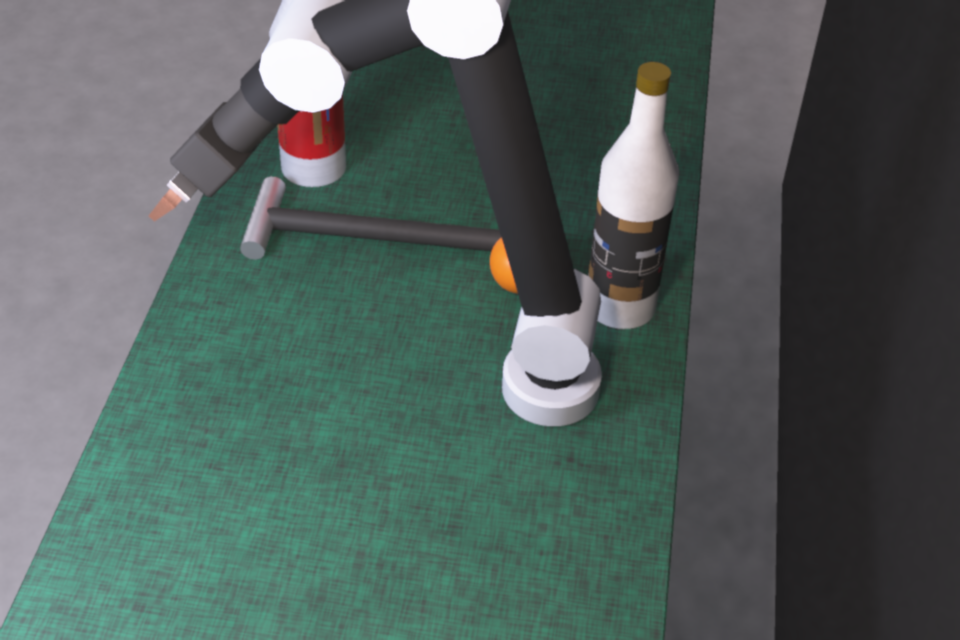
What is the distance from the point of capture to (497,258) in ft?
4.862

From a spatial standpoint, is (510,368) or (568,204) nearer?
(510,368)

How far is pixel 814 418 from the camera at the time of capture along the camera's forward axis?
78.44 inches

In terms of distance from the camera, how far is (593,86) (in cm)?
178.3

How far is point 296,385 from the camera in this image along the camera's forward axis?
1412 mm

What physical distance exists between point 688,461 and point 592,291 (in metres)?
1.030

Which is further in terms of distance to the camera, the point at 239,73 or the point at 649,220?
the point at 239,73

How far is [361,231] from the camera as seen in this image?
1.551 metres

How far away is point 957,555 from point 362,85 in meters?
0.955

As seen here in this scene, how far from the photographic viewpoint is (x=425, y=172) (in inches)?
65.08

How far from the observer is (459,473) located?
1340 millimetres

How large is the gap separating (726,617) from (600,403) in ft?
2.708

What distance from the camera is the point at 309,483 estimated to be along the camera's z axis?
132.6 centimetres

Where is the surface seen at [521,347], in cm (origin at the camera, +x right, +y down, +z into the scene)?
(3.9, 2.6, 132.1)

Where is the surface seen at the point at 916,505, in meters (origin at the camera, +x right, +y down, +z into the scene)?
(0.408, 0.173, 1.313)

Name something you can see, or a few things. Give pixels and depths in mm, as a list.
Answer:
- hammer [351, 226]: 1551 mm

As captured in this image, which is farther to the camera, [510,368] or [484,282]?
[484,282]

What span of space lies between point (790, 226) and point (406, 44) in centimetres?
157.5
